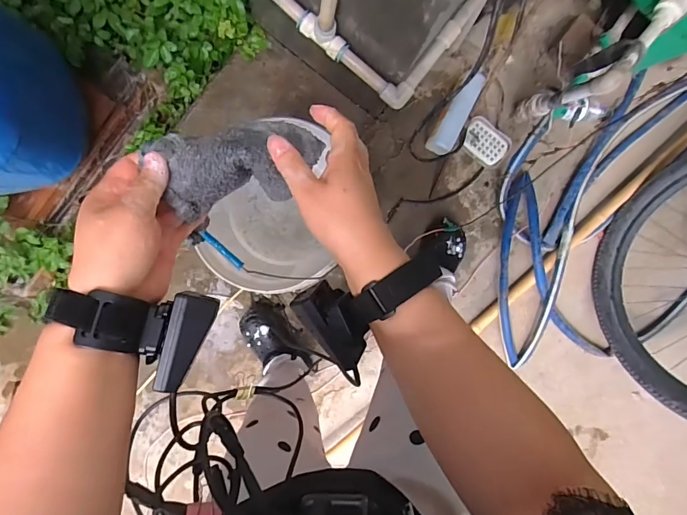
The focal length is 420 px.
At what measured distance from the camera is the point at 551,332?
115.0 cm

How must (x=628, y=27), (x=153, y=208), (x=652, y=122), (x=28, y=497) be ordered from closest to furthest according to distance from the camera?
(x=28, y=497) → (x=153, y=208) → (x=628, y=27) → (x=652, y=122)

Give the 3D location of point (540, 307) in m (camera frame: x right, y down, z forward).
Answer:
(0.527, 0.133, 1.131)

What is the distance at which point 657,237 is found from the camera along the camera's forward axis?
114.4 cm

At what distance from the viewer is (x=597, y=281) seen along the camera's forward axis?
1.152 metres

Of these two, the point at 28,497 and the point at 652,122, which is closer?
the point at 28,497

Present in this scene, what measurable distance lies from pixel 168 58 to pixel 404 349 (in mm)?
976

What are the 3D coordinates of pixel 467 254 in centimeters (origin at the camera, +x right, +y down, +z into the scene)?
(33.7, -0.8, 114.5)

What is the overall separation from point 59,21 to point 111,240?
3.429 ft

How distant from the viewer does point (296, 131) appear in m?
0.398

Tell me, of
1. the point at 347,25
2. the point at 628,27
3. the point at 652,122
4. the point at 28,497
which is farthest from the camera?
the point at 652,122

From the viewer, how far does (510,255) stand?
115.4cm

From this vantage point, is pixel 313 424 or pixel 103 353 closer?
pixel 103 353

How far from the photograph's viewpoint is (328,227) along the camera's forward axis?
31.1 cm

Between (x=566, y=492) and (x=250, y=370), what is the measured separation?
1028 mm

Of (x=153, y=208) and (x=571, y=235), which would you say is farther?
(x=571, y=235)

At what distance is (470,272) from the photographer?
114.4cm

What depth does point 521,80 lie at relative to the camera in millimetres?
1117

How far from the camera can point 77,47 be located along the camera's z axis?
1.021 m

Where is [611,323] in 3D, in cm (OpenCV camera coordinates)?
(69.7, 17.1, 110.3)

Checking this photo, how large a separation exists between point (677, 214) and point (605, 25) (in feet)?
1.800

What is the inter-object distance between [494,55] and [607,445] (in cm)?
113.2

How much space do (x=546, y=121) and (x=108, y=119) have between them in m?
1.077
